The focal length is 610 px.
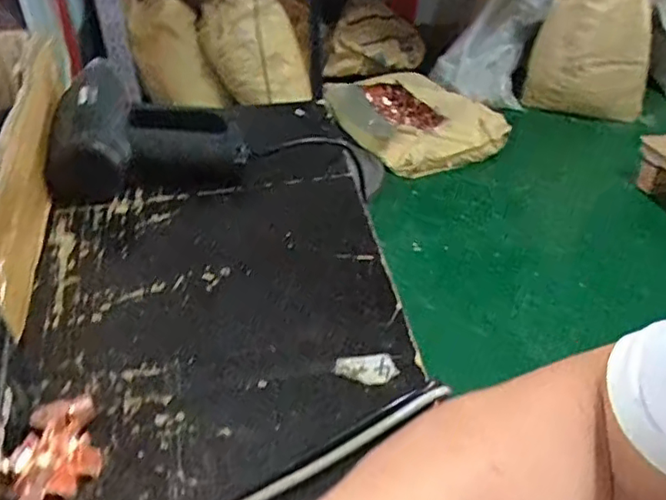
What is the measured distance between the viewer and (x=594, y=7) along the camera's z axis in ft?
6.71

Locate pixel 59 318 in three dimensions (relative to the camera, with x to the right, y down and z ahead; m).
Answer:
(-0.207, 0.052, 0.465)

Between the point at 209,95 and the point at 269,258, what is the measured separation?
6.610 feet

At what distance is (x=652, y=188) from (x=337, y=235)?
5.487ft

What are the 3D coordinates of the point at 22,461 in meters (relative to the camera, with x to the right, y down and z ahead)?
(-0.179, 0.122, 0.355)

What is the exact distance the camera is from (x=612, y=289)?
1.64 meters

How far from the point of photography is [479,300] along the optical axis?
179.3 cm

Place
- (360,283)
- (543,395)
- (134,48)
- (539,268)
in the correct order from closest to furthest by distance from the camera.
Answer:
(543,395)
(360,283)
(539,268)
(134,48)

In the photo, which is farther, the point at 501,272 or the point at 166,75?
the point at 166,75

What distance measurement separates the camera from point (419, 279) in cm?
180.2

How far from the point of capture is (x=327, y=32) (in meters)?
2.72

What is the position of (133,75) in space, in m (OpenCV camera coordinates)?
(-0.751, -0.658, 2.313)

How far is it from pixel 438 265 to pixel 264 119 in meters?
1.18

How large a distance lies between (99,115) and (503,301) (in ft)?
4.50

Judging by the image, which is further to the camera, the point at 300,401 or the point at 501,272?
the point at 501,272

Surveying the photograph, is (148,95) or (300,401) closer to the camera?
(300,401)

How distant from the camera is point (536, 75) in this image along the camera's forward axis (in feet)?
8.96

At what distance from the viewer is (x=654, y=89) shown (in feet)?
8.23

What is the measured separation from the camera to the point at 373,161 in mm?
2190

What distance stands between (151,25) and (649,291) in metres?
1.88

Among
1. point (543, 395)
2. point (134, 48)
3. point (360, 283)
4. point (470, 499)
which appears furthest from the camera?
point (134, 48)

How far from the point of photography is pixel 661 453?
275 millimetres

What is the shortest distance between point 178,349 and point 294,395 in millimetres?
95
